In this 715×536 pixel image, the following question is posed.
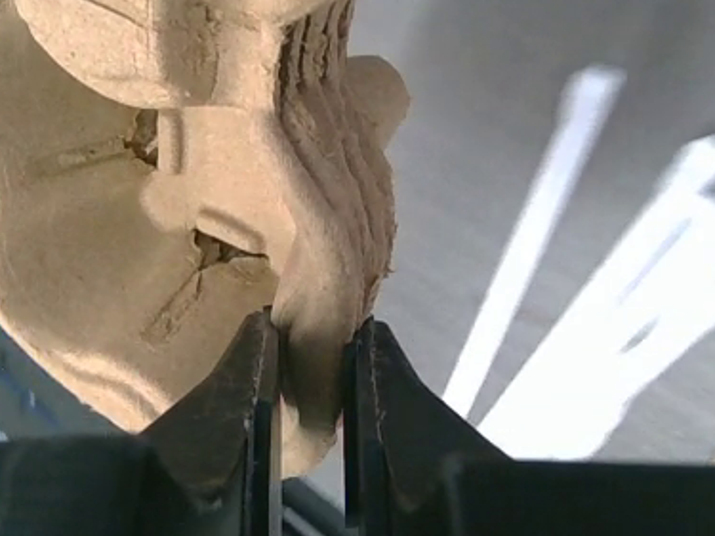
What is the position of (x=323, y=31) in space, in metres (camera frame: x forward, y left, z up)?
(0.117, 0.005, 0.038)

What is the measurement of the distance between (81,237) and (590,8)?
196 mm

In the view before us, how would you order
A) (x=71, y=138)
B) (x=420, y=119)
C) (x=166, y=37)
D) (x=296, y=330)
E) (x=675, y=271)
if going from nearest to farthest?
(x=166, y=37) → (x=296, y=330) → (x=71, y=138) → (x=675, y=271) → (x=420, y=119)

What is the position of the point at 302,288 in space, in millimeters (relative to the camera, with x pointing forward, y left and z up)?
(125, 9, -3)

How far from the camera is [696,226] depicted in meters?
0.268

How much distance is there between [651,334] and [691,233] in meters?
0.041

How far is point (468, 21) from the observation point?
29.2cm

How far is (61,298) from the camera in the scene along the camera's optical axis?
18.1 cm

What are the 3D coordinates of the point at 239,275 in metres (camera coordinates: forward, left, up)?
(0.184, 0.029, -0.002)

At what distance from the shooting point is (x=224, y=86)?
0.114 metres

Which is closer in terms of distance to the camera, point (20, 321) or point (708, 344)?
point (20, 321)

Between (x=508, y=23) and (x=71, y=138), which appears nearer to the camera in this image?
(x=71, y=138)

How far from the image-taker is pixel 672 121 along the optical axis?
0.267m

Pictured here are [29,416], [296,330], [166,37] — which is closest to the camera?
[166,37]

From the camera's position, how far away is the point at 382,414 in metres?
0.094

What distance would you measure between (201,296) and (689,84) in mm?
187

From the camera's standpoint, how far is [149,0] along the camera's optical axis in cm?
10.2

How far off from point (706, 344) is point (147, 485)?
0.280 metres

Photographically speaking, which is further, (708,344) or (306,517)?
(306,517)

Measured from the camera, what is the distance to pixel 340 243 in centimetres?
11.8

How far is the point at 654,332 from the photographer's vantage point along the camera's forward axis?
284mm

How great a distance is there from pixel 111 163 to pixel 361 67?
67 mm
